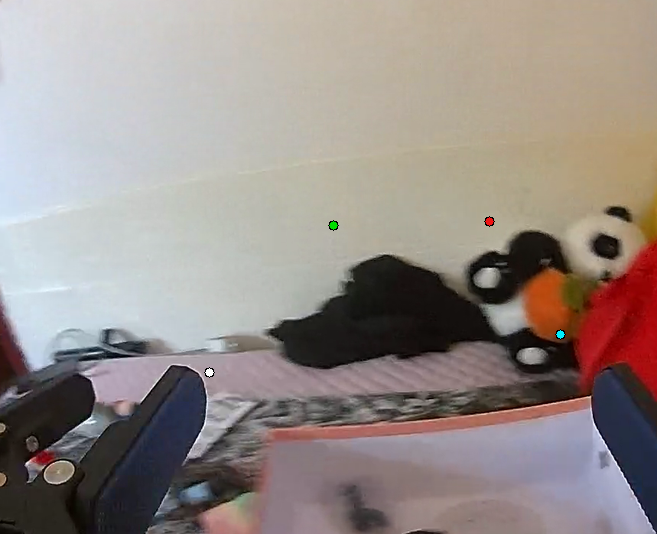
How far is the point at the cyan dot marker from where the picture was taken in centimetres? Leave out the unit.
59.2
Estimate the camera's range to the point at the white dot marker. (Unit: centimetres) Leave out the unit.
82.2
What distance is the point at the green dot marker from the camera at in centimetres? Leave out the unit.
83.8
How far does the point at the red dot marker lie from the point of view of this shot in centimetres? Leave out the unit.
79.3
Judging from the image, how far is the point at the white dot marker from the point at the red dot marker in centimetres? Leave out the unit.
56.8
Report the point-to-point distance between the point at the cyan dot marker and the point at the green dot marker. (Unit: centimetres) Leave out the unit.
43.0
